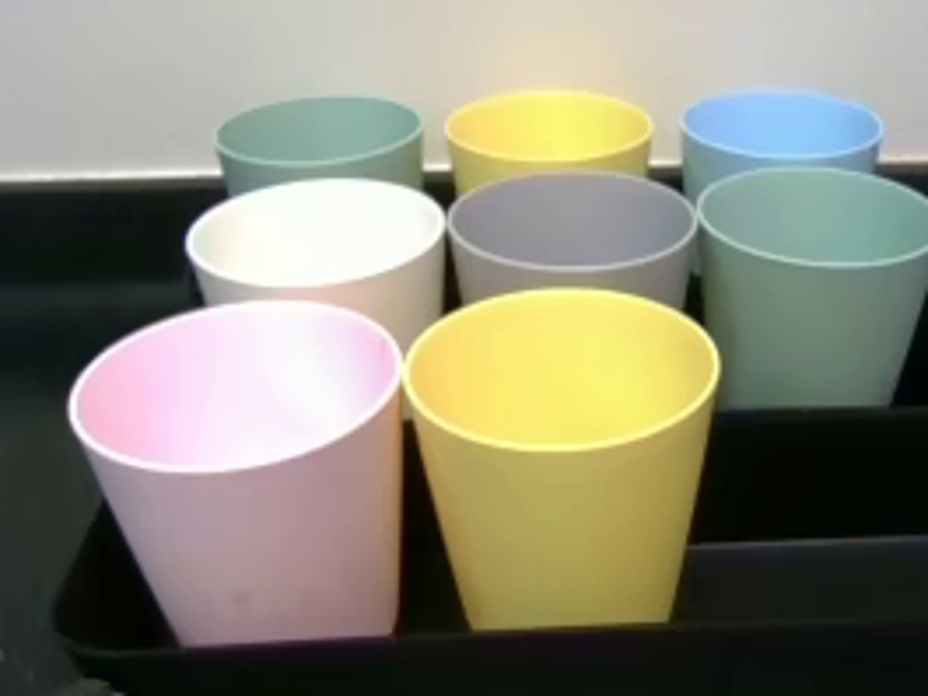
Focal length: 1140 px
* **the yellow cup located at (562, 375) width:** 6 centimetres.
